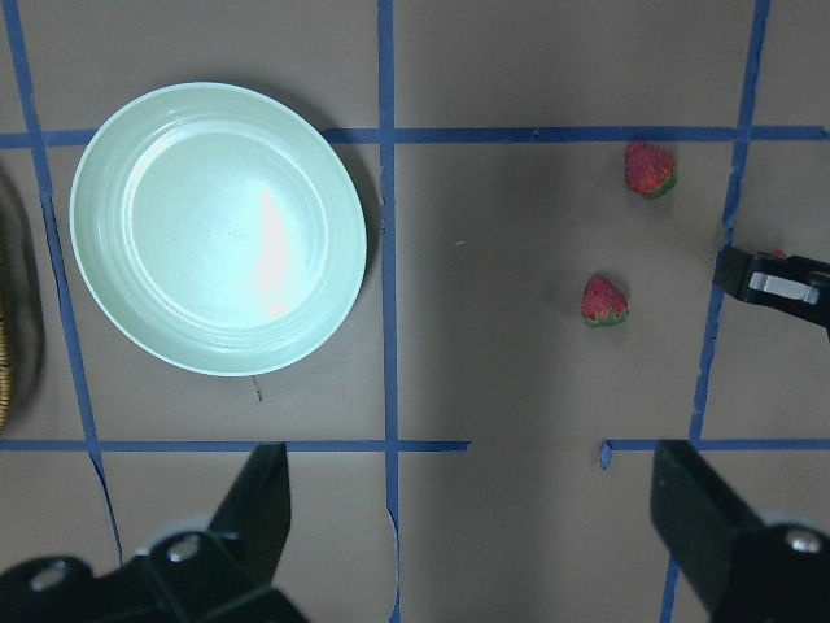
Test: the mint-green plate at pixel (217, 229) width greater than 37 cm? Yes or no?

No

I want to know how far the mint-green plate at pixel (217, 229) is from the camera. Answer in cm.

Approximately 42.1 cm.

